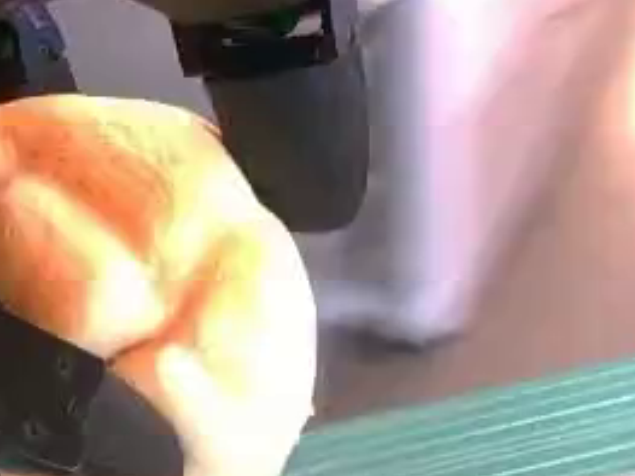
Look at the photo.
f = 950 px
The spot at column 568, row 250 appears at a camera distance of 160.2 centimeters.
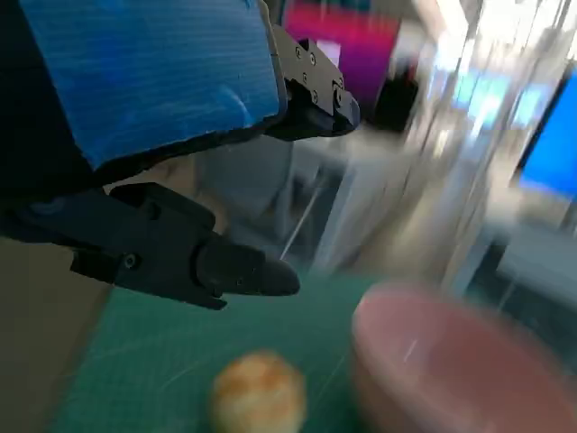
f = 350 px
The bun at column 259, row 393 appears at a camera distance of 27.1 centimeters.
